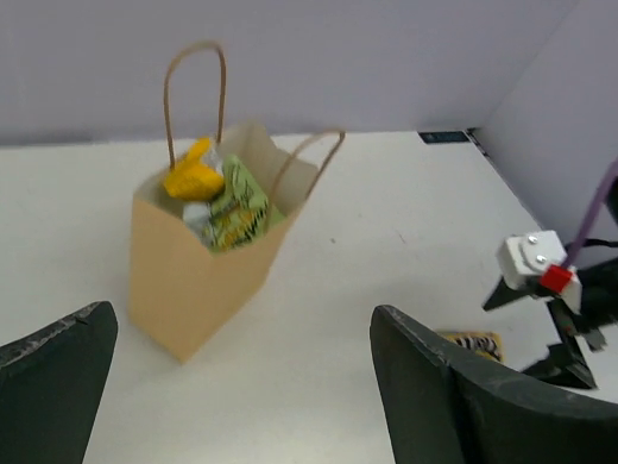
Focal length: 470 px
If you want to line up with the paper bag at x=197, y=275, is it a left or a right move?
Left, no doubt.
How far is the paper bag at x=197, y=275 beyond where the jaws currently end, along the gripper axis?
14.0cm forward.
